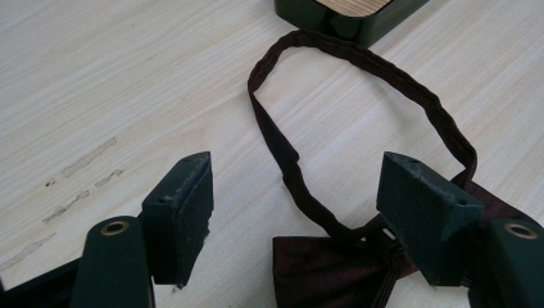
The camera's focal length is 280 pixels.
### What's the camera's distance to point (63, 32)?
25.4 cm.

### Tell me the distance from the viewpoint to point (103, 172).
17.6 cm.

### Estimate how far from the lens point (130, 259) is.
5.7 cm.

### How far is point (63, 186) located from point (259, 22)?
18.9 cm.

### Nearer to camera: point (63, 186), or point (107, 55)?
Point (63, 186).

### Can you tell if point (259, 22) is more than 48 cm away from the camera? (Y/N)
N.

